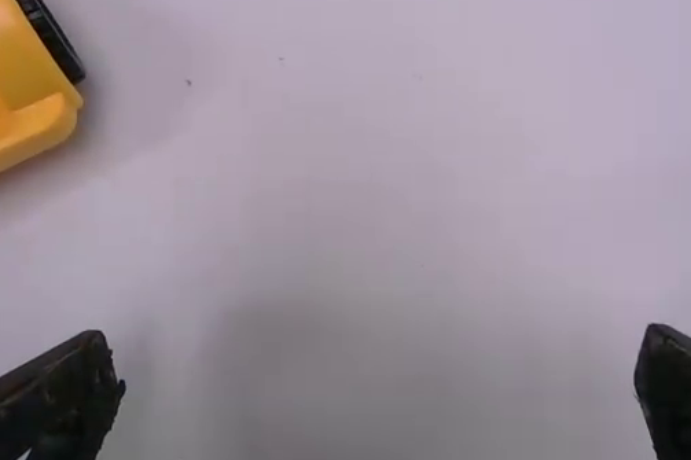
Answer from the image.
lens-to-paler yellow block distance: 9.7 cm
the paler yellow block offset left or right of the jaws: left 6.8 cm
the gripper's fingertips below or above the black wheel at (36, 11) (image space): below
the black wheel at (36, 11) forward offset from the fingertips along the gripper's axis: 3.1 cm
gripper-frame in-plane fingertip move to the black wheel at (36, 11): left 6.4 cm and up 5.4 cm
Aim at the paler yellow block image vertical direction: up
